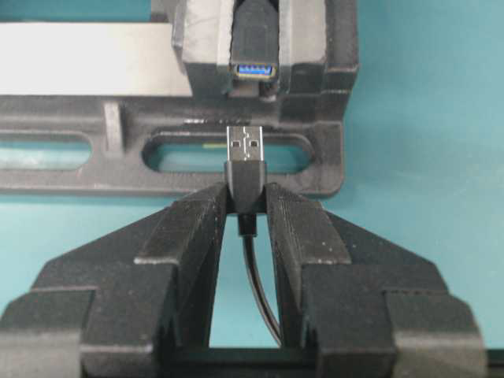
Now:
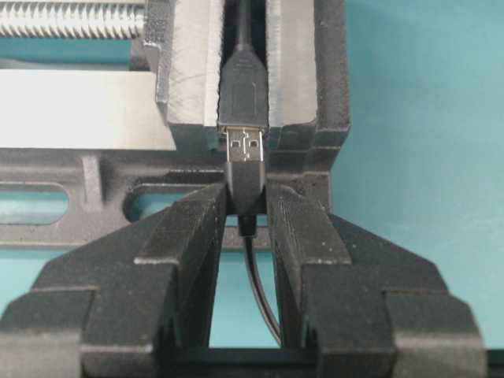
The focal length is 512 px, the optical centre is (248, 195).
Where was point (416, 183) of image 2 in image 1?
[429, 134]
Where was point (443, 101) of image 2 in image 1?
[457, 56]
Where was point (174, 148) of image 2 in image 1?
[190, 94]
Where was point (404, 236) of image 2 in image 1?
[417, 184]
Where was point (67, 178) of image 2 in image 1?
[90, 127]
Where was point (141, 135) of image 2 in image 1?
[159, 82]
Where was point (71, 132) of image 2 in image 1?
[93, 80]
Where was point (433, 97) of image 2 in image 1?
[446, 52]
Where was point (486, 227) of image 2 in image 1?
[499, 176]
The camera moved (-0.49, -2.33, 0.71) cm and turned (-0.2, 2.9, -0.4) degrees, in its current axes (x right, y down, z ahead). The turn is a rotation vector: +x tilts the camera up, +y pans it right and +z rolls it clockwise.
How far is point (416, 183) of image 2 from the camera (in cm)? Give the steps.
In image 1: (429, 134)
Lens distortion: small
With the camera's turn undone = (429, 134) rotated by (0.2, -2.9, 0.4) degrees = (401, 134)
Parallax in y = 134 - 183 = -49 px
Pixels from centre = 134 - 195 = -61 px
Depth = (focal length * move down - pixels from centre * move ahead) / parallax = (512 * (-2.33) - (-61) * 0.71) / (-49) = (-1192.96 - (-43.31)) / (-49) = -1149.65 / (-49) = 23.5 cm
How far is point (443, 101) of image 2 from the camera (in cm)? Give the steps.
In image 1: (457, 56)
Lens distortion: small
With the camera's turn undone = (457, 56) rotated by (0.2, -2.9, 0.4) degrees = (428, 58)
Parallax in y = 58 - 101 = -43 px
Pixels from centre = 58 - 195 = -137 px
Depth = (focal length * move down - pixels from centre * move ahead) / parallax = (512 * (-2.33) - (-137) * 0.71) / (-43) = (-1192.96 - (-97.27)) / (-43) = -1095.69 / (-43) = 25.5 cm
